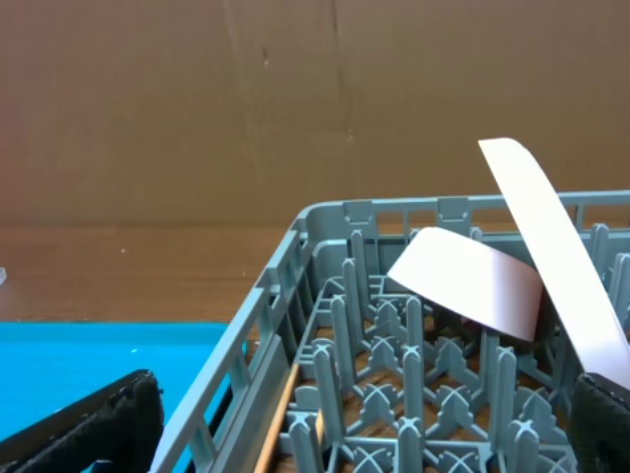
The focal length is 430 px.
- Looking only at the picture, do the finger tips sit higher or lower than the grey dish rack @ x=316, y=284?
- In the picture, the finger tips appear lower than the grey dish rack @ x=316, y=284.
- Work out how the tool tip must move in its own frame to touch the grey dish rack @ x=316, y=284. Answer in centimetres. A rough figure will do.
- It's 5 cm to the left, 16 cm down and 31 cm forward.
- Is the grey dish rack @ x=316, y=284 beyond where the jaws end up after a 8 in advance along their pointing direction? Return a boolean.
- True
